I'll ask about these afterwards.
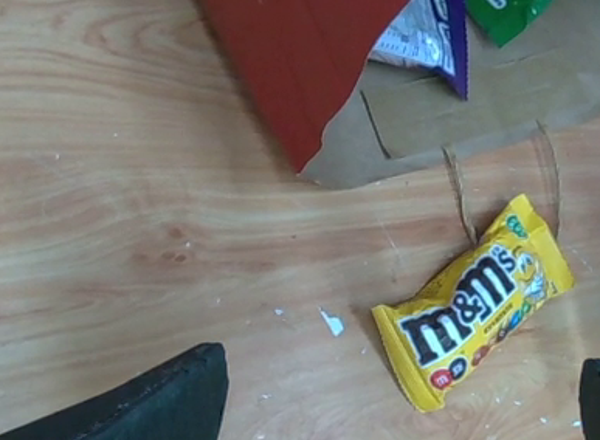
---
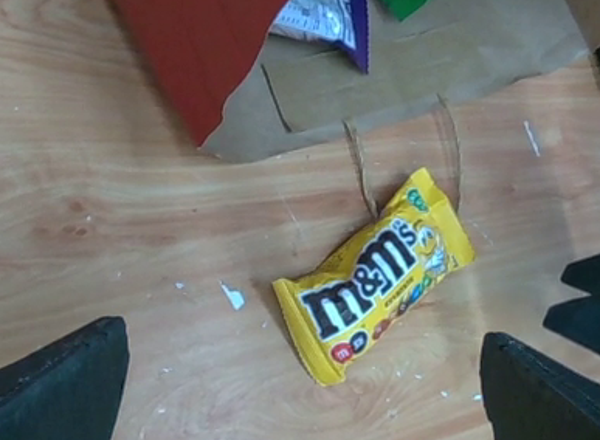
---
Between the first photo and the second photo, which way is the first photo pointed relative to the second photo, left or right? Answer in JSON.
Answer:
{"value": "left"}
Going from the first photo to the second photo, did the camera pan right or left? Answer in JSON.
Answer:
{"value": "right"}
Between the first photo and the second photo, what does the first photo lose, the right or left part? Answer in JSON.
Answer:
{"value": "right"}
